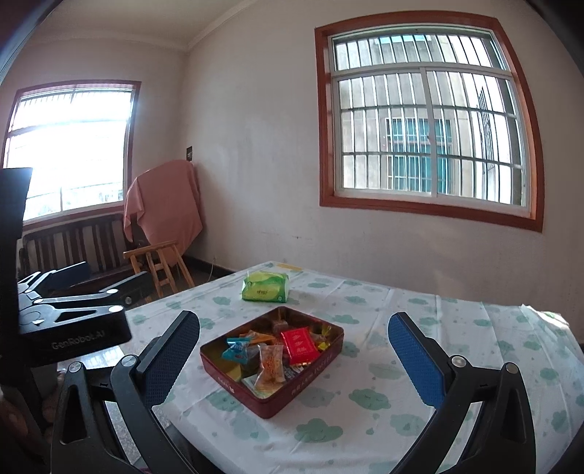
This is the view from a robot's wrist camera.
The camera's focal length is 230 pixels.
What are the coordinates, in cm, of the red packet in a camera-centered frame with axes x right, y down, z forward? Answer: (1.4, 18.8, 40.3)
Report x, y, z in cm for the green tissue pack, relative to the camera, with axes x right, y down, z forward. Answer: (-7.7, 11.6, 64.8)
